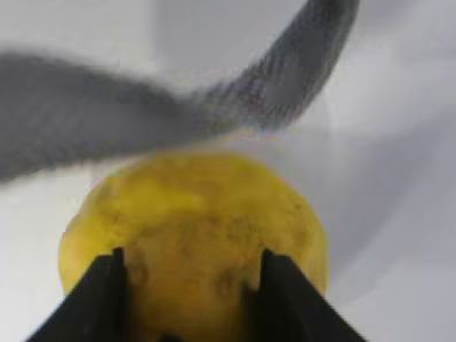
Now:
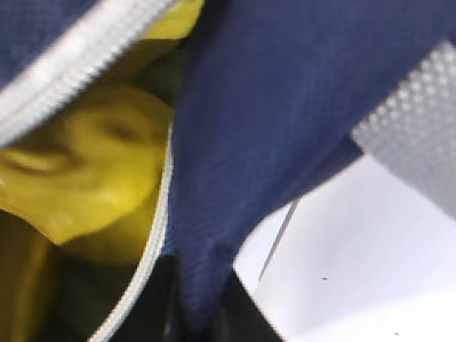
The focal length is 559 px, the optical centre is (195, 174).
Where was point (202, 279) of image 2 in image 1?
on the gripper
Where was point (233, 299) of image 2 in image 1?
on the gripper
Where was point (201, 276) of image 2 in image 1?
on the gripper
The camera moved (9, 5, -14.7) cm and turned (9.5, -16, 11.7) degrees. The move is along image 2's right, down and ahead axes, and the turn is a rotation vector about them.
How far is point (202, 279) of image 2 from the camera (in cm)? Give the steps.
Match in image 1: it moves with the camera, so can't triangulate
Estimated depth ≈ 10.1 cm
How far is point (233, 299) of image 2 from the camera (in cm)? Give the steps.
Match in image 1: it moves with the camera, so can't triangulate
Estimated depth ≈ 9.6 cm
